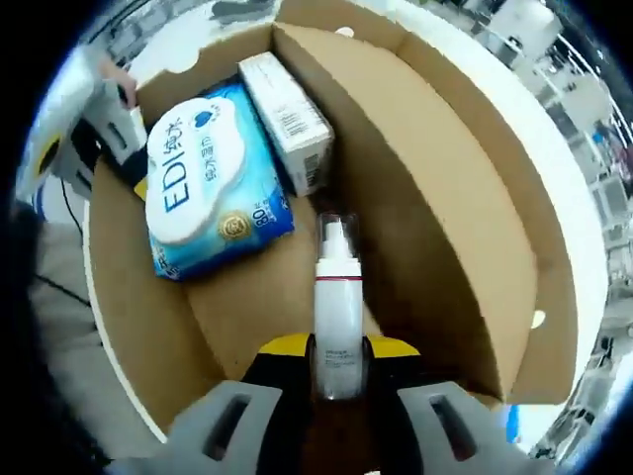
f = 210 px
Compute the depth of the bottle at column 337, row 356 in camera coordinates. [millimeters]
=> 94 mm
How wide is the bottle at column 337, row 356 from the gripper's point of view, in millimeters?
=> 24 mm
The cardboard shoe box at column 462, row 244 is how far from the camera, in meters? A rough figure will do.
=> 0.06 m
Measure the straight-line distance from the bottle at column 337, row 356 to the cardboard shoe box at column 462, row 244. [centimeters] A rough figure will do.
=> 8 cm
